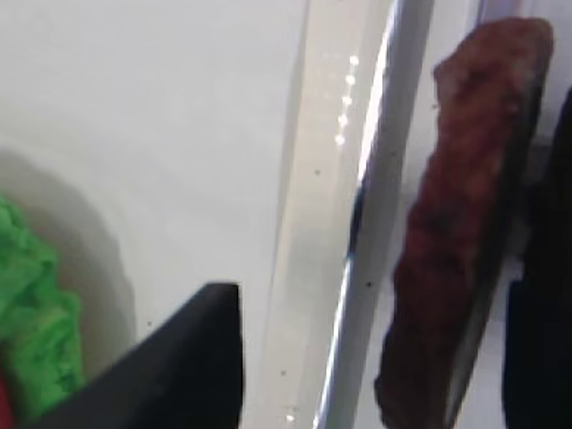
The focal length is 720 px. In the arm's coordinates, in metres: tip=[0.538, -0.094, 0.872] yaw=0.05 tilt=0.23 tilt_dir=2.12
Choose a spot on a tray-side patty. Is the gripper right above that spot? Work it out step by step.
Tray-side patty: pixel (468, 234)
Spot straight below the gripper: (372, 328)
Offset right in the image ≈ 0.015 m
Offset up in the image ≈ 0.019 m
Image right, in the arm's axes = (cos(yaw), sin(yaw)) = (cos(0.05), sin(0.05)) = (0.999, 0.050)
Image up, in the arm's axes = (-sin(yaw), cos(yaw)) = (-0.050, 0.999)
Move = offset right × image right + offset up × image up = 0.015 × (0.999, 0.050) + 0.019 × (-0.050, 0.999) = (0.014, 0.020) m
Goal = tip + move = (0.538, -0.094) + (0.014, 0.020) = (0.552, -0.074) m
Distance to move = √(0.014² + 0.020²) = 0.024 m
Lined up (within 0.02 m)? 0.024 ≥ 0.02, so no
